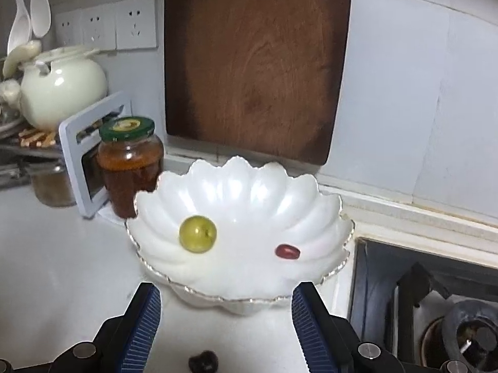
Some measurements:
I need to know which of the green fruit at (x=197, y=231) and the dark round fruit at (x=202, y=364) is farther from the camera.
the green fruit
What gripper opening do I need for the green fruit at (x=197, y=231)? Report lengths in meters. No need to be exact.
0.05 m
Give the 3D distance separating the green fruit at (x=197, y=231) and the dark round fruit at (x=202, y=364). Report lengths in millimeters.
169 mm
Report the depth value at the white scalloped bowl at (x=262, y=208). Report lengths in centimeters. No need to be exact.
49 cm
